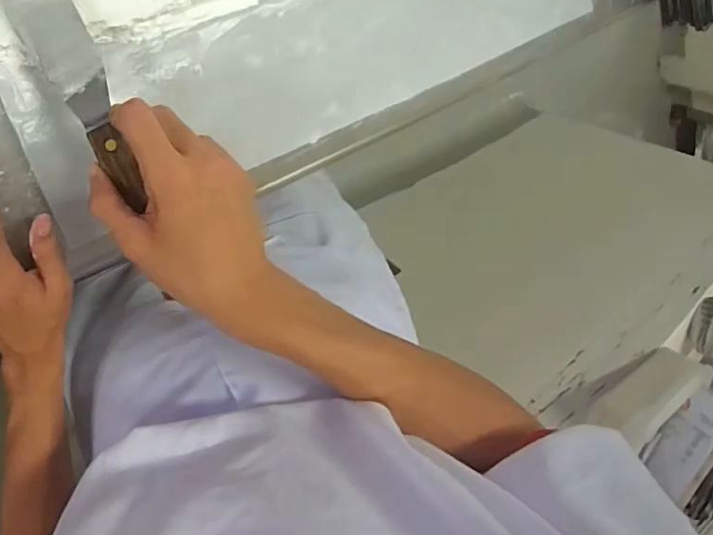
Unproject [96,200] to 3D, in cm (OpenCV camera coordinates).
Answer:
(-14.3, -3.7, 29.3)

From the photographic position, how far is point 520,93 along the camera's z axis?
1.420m

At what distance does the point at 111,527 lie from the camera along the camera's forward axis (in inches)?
10.78

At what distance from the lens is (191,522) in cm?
26.2

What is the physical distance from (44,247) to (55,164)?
0.192ft

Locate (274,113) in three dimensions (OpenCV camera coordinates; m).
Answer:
(-0.060, -0.115, 0.419)

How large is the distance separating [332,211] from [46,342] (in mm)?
331

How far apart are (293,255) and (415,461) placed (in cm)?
26.5

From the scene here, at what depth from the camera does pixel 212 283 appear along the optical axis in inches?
11.72

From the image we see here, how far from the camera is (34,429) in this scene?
356 millimetres

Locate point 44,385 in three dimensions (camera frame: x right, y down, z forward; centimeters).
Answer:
(-21.7, 9.1, 36.2)

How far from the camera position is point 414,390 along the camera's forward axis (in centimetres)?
34.1

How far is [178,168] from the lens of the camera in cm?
27.7

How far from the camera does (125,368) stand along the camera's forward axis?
40.2cm

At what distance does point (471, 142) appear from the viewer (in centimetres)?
155.8
